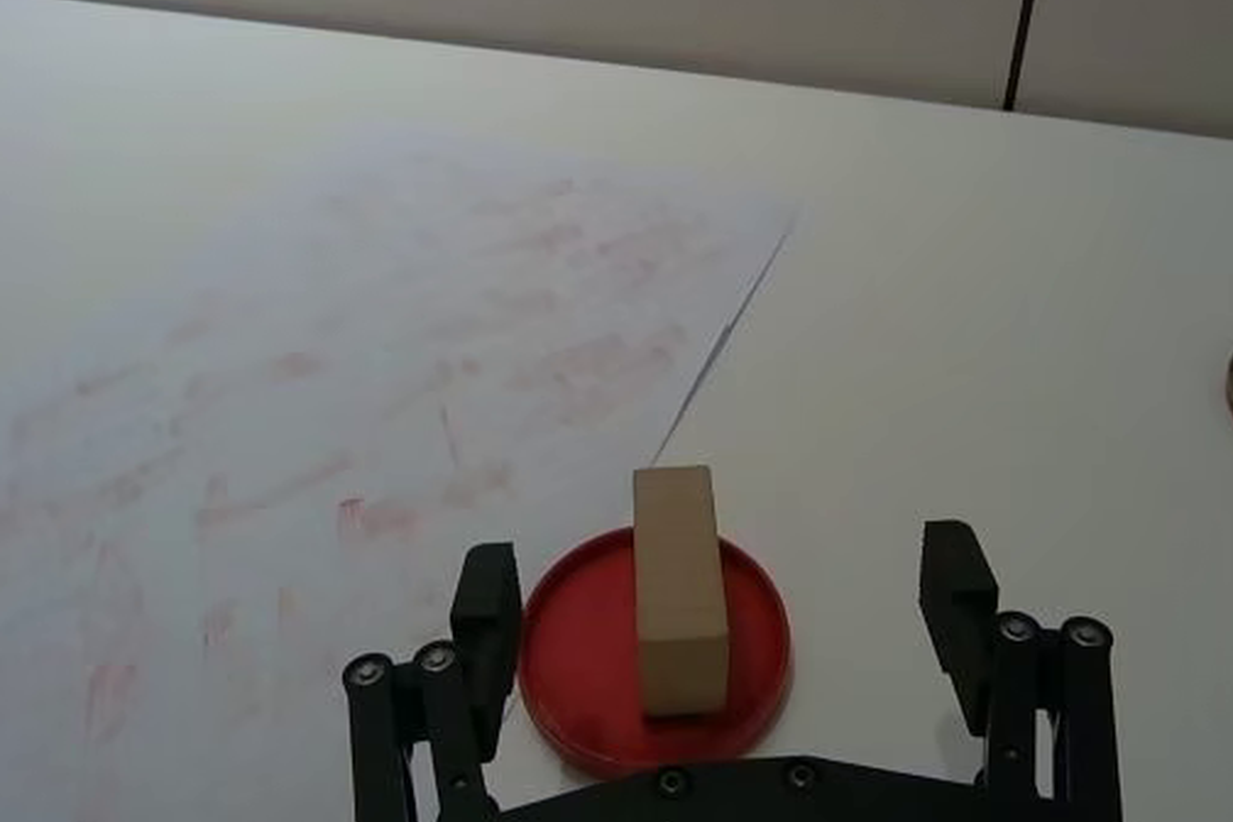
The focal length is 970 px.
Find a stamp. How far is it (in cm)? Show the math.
Location: (681, 583)
Endpoints: (675, 468), (686, 718)
Apparent size = √((686 − 675)² + (718 − 468)²) = 250 px
True size ≈ 5.6 cm
Depth = focal length × true size ÷ apparent size = 970 × 5.6 ÷ 250 = 21.7 cm
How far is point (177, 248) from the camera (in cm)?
36.8
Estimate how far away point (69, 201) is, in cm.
39.2
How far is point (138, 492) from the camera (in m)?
0.282
